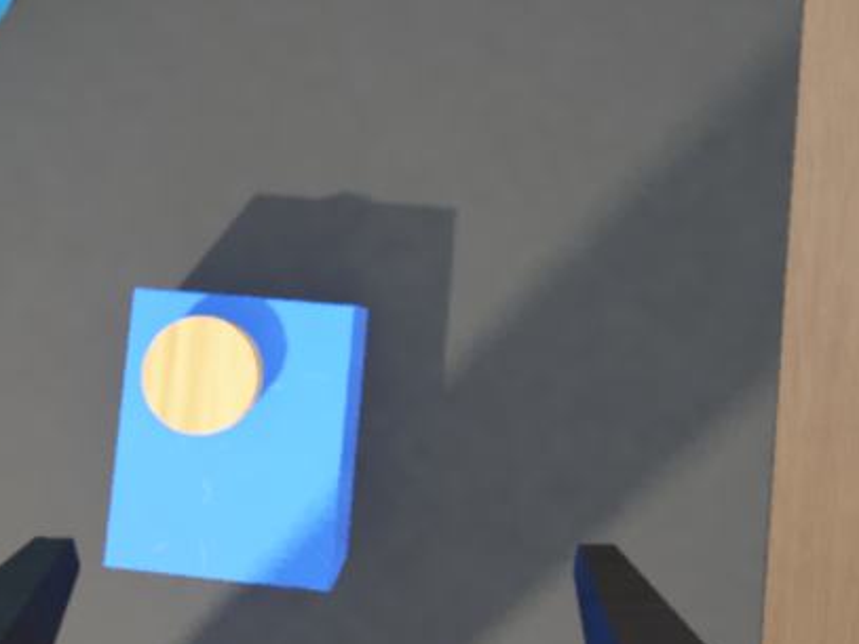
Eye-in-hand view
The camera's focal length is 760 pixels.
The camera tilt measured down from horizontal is 88°.
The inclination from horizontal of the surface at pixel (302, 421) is 0°.
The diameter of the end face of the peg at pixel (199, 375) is 37 millimetres.
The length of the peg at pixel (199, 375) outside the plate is 8 millimetres.
